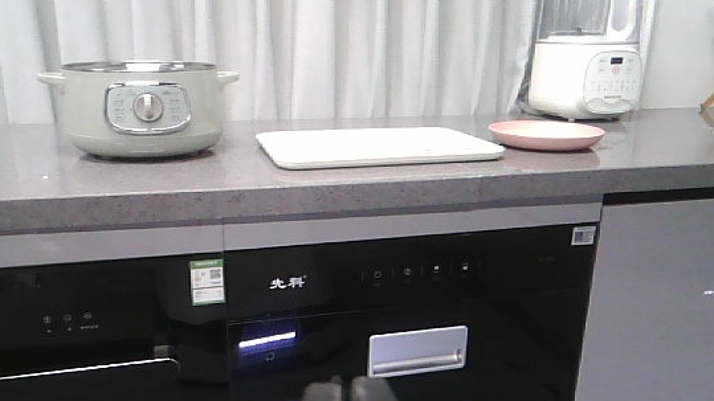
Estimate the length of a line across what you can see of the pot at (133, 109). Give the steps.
Physical size: about 23.7 cm
Endpoints: (62, 109), (221, 109)
Size in the image = 221 - 62 = 159 px
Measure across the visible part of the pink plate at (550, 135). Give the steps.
Physical size: about 17.7 cm
Endpoints: (494, 135), (603, 135)
Size in the image = 603 - 494 = 109 px
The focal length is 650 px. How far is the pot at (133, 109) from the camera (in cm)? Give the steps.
Distance from the camera = focal length * physical size / size in the image = 650 * 23.7 / 159 = 96.9 cm
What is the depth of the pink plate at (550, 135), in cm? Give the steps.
Distance from the camera = focal length * physical size / size in the image = 650 * 17.7 / 109 = 105.6 cm
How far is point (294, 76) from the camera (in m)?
1.458
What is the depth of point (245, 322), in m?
0.936
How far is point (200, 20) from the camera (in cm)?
136.1
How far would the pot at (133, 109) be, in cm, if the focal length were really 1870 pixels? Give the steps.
Distance from the camera = focal length * physical size / size in the image = 1870 * 23.7 / 159 = 278.7 cm
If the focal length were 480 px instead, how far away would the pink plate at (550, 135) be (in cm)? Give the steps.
Distance from the camera = focal length * physical size / size in the image = 480 * 17.7 / 109 = 77.9 cm
